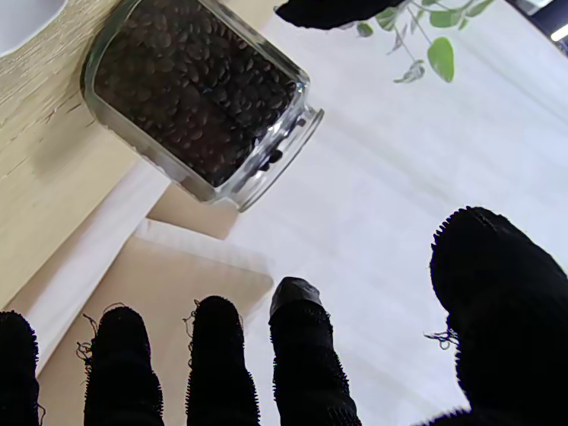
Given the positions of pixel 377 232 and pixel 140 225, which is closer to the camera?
pixel 140 225

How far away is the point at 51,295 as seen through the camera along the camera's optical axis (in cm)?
50.8

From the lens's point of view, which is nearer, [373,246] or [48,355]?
[48,355]

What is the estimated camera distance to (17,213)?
0.312 meters

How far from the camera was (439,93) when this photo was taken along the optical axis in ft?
3.082

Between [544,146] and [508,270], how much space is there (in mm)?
1072

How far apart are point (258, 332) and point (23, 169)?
40.4 centimetres

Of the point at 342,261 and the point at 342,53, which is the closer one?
the point at 342,261

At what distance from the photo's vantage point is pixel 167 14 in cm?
24.3

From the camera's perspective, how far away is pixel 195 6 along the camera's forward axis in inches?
9.75

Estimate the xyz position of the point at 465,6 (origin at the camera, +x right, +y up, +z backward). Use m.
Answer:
(0.423, 0.488, -1.046)

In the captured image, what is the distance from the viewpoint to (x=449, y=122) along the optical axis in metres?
0.913

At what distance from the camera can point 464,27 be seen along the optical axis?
105.5 cm

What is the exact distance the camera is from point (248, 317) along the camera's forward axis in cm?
59.1

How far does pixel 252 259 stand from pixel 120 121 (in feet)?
1.278

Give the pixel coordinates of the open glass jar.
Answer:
(196, 88)

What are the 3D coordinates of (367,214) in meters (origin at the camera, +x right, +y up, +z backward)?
(0.138, -0.003, -0.737)

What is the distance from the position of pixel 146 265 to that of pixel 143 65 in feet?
1.253
